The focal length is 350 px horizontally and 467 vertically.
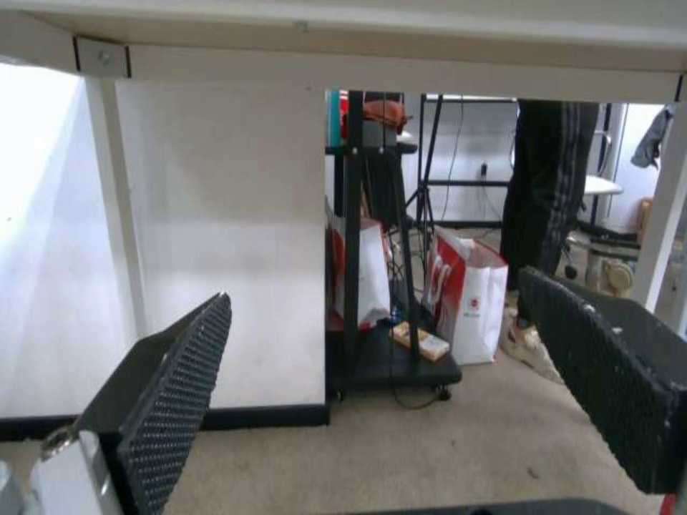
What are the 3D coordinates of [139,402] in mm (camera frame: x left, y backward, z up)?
(43, -72, -22)

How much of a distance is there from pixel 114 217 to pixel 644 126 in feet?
11.245

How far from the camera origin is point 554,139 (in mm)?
1206

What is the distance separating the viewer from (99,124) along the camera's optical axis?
2.160 ft

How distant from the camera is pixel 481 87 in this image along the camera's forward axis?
69.9cm

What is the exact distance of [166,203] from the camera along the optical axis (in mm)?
791

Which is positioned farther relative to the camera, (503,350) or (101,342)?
(503,350)

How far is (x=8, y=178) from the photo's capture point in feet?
2.442

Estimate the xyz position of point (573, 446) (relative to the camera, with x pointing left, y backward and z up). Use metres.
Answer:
(-0.610, -0.924, -0.367)

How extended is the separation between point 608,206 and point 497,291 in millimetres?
2349

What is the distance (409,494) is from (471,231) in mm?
2493

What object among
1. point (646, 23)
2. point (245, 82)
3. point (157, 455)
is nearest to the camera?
point (157, 455)

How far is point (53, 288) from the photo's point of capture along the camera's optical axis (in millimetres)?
810

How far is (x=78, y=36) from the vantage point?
0.548m

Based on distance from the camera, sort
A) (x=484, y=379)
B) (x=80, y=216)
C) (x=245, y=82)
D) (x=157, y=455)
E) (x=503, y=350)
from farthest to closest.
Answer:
(x=503, y=350) → (x=484, y=379) → (x=80, y=216) → (x=245, y=82) → (x=157, y=455)

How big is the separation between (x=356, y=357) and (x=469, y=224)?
2284 millimetres

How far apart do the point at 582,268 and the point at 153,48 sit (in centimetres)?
238.8

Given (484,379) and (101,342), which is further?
(484,379)

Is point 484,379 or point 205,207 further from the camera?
point 484,379

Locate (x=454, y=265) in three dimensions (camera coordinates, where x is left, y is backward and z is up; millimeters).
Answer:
(-381, -1218, -6)

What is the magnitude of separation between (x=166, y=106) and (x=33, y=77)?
27.2 cm

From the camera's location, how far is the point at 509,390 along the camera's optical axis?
111.8 centimetres

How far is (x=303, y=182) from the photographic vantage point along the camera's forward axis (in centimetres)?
81.4
